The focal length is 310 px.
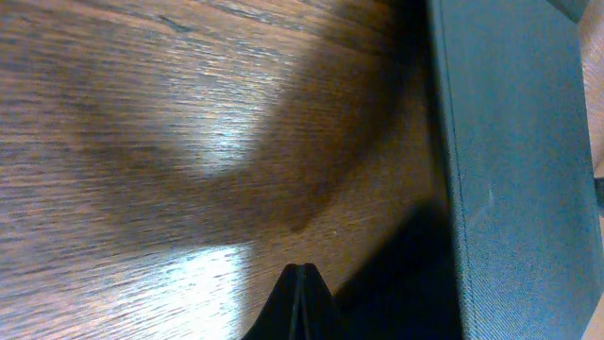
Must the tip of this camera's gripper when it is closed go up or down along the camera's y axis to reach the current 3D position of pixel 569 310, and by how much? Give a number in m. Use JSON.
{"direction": "down", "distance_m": 0.036}

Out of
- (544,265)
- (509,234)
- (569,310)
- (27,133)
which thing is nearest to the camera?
(27,133)

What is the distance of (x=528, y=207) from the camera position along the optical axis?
123mm

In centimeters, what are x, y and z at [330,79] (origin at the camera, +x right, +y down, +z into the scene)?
(0.9, -2.8, 9.6)

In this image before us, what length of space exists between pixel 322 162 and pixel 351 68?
3.3 centimetres

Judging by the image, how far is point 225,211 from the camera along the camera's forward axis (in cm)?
9.0

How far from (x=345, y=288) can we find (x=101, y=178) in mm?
125

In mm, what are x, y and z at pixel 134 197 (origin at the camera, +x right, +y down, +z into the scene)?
(-40, 6, 72)

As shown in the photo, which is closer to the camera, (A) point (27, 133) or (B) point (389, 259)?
(A) point (27, 133)

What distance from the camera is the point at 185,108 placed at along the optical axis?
7.2 cm

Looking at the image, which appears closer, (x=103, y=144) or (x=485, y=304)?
(x=103, y=144)

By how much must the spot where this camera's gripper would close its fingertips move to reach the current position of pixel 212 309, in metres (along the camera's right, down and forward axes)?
(-0.029, 0.013, 0.007)

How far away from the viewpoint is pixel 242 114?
0.08 m

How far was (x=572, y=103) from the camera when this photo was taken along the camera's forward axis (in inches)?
7.34

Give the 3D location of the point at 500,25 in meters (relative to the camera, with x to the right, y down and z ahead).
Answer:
(0.075, -0.055, 0.116)

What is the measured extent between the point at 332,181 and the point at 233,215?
0.04 metres

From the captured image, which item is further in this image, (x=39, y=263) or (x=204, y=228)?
(x=204, y=228)

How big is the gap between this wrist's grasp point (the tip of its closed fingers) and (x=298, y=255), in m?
0.03

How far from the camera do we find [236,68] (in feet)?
0.25

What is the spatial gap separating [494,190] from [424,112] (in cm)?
4.9

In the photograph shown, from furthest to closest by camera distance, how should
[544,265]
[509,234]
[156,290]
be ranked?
[544,265], [509,234], [156,290]

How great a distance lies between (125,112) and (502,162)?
118mm

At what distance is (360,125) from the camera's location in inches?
4.44

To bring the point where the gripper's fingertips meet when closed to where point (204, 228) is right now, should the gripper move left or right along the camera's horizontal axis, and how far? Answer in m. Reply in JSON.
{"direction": "left", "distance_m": 0.027}

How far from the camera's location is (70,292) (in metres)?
0.07

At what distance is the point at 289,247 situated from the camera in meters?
0.12

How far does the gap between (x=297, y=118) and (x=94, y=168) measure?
5.4cm
